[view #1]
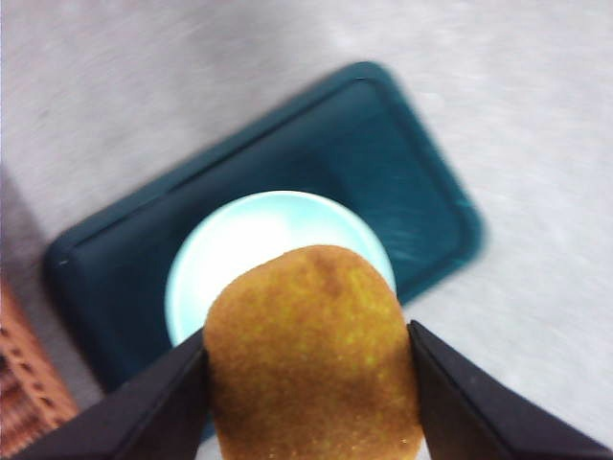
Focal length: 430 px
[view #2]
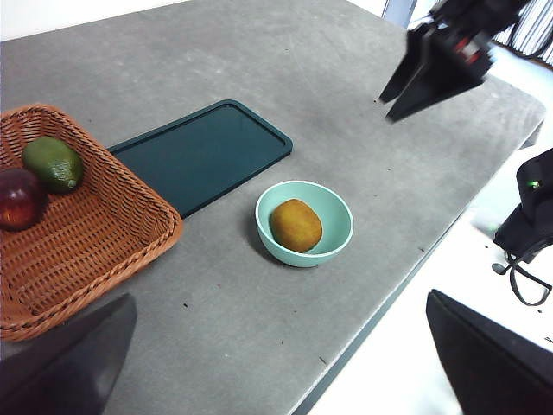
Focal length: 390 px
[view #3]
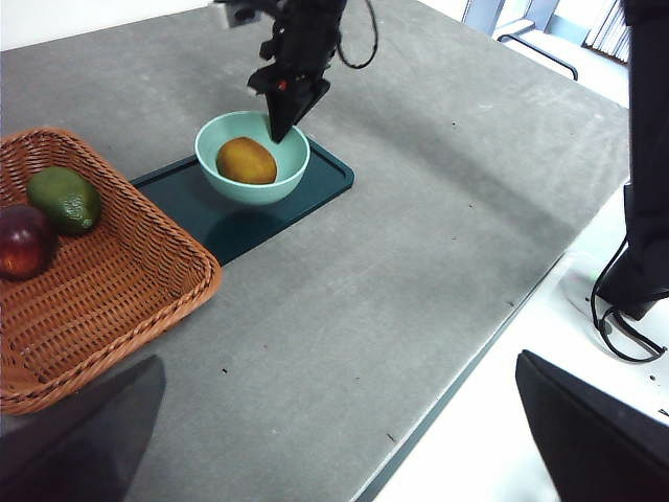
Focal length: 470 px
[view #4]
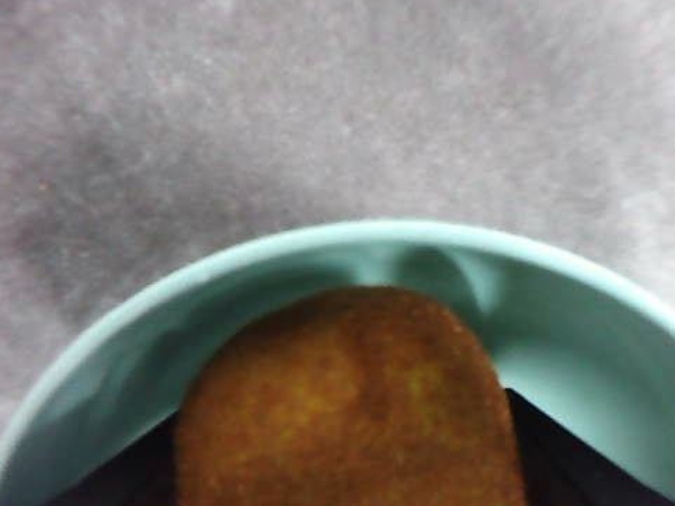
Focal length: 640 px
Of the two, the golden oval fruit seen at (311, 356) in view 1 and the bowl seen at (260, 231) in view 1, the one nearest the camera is the golden oval fruit.
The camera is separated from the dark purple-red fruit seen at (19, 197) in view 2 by 415 mm.
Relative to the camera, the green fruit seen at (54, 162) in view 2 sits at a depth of 455 mm.
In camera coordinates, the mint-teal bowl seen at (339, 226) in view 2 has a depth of 499 mm.
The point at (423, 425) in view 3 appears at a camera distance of 429 mm.
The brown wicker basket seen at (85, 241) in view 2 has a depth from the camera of 451 mm.
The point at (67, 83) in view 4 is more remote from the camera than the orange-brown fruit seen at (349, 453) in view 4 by 50 mm.
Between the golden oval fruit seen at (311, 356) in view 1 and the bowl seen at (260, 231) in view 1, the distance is 176 mm.
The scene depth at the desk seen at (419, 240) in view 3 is 582 mm.
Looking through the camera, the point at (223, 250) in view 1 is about 265 mm away.
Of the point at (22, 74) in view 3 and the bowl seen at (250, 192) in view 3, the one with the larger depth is the point at (22, 74) in view 3.
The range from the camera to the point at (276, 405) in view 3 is 415 mm.
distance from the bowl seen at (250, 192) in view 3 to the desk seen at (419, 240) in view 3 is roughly 214 mm
